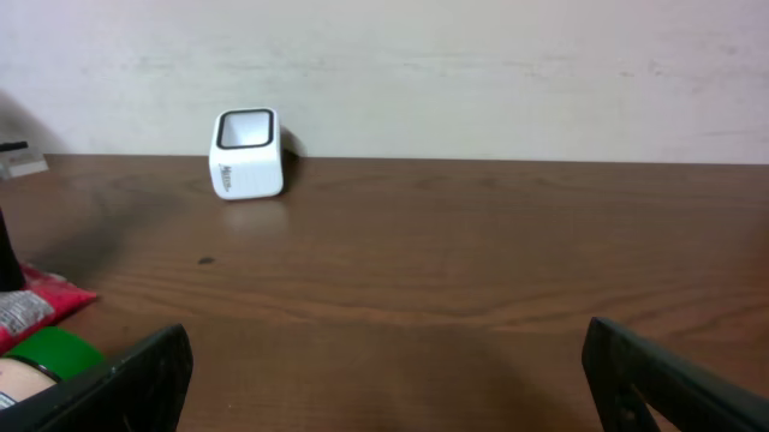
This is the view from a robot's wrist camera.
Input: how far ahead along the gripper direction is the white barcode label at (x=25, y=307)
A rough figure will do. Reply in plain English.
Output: It's 17 centimeters.
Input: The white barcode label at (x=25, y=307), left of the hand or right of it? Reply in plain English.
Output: Going by the photo, left.
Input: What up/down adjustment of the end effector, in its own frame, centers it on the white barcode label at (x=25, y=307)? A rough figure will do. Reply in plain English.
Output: The gripper should go 12 centimeters down.
